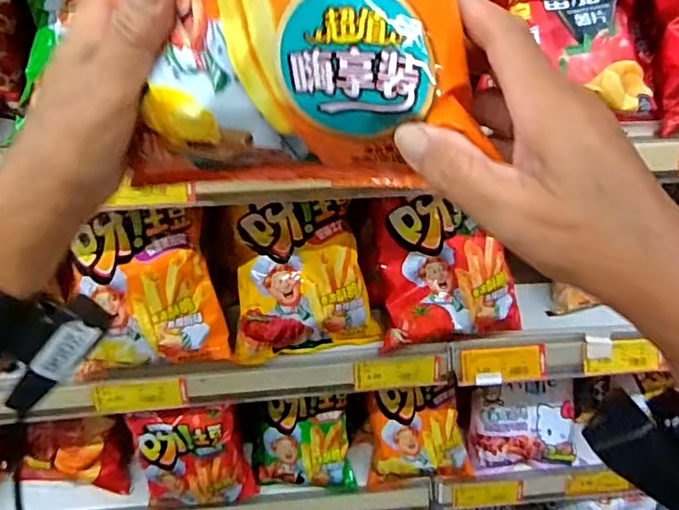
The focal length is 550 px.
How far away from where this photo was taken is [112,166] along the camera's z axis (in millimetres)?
287

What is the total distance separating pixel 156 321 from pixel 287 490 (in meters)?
0.315

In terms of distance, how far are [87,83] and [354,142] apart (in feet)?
0.423

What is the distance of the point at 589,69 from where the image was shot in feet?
1.553

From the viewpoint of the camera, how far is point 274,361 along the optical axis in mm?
619

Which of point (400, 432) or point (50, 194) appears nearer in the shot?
point (50, 194)

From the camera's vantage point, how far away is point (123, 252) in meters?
0.555

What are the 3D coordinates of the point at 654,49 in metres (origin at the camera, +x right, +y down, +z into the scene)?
(0.304, -0.199, 0.518)

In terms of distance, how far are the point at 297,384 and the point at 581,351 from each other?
0.330 meters

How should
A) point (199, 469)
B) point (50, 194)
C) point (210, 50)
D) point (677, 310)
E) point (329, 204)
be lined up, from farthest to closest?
point (199, 469)
point (329, 204)
point (50, 194)
point (210, 50)
point (677, 310)

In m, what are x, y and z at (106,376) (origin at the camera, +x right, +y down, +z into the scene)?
(-0.244, 0.126, 0.592)

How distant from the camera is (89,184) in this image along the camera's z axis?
283 millimetres

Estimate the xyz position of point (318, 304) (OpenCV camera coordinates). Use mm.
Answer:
(-23, 53, 599)

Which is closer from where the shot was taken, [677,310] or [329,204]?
[677,310]

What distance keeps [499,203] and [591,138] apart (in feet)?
0.137

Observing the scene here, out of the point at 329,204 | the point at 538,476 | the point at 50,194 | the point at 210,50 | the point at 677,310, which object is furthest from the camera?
the point at 538,476

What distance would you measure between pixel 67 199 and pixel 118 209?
11.06 inches

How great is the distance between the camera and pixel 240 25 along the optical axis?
0.757 ft

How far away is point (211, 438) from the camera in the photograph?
0.656 m

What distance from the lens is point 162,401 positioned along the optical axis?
2.042ft

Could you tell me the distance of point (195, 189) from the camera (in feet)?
1.603

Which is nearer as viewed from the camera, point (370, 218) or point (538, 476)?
point (370, 218)

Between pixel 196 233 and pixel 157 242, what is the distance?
0.039 metres
